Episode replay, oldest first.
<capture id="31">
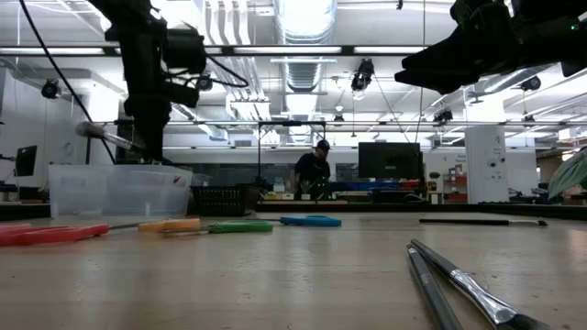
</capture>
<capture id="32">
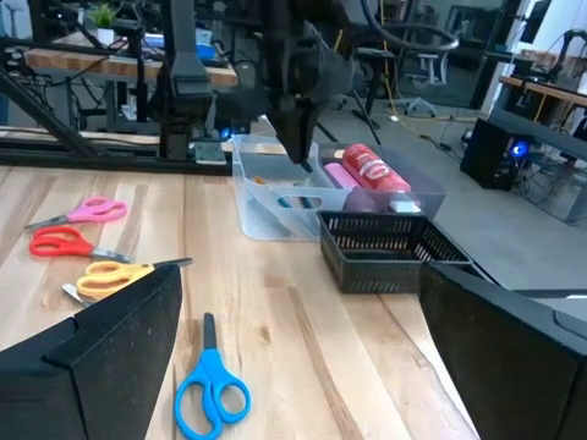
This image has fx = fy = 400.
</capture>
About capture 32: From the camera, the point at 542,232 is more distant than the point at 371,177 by 231.9 centimetres.
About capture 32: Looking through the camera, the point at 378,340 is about 39.3 centimetres away.
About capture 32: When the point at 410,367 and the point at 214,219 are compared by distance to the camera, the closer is the point at 410,367.
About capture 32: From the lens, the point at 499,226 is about 288.4 centimetres away.
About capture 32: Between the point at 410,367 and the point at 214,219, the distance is 31.2 centimetres.
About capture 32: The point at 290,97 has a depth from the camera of 44.2 centimetres.
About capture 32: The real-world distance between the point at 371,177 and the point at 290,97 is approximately 19.2 centimetres.
